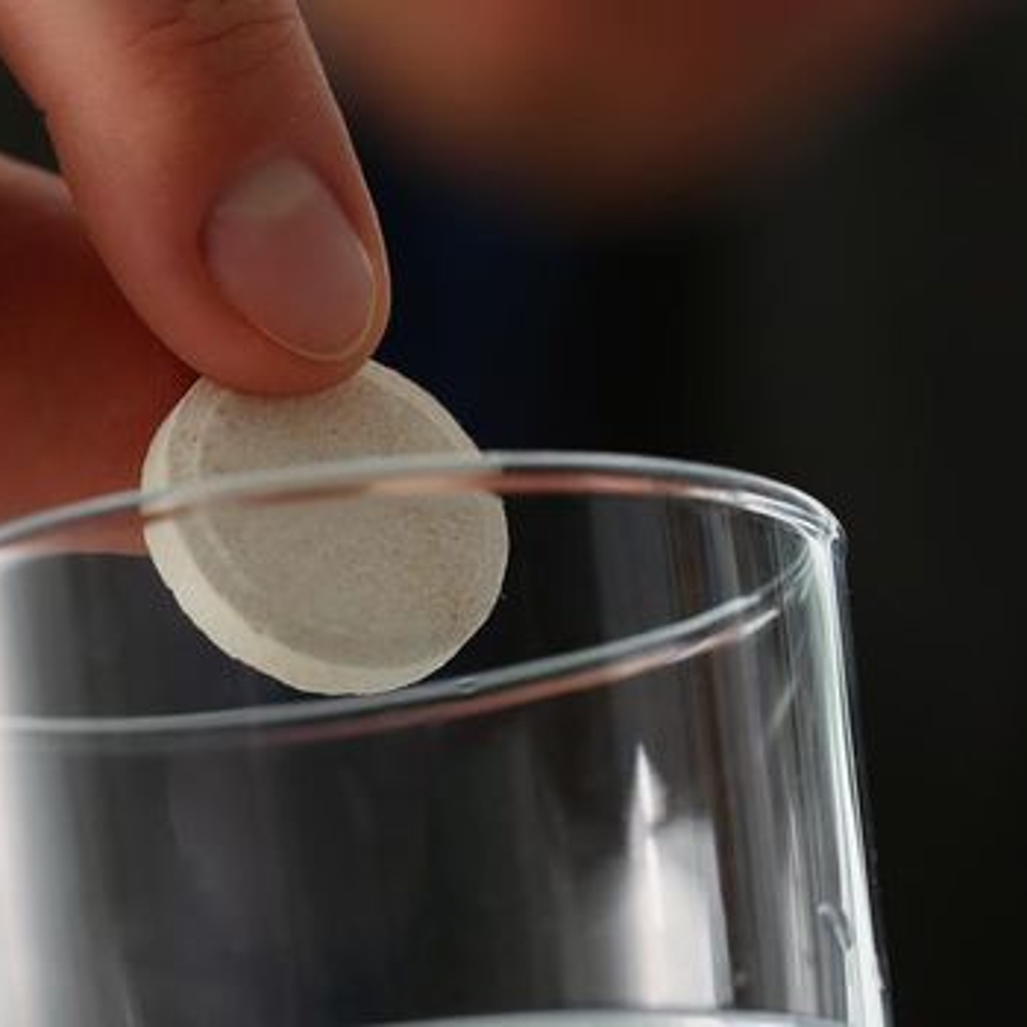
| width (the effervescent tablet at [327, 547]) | 2.5 cm |
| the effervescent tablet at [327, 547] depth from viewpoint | 28.4 cm |
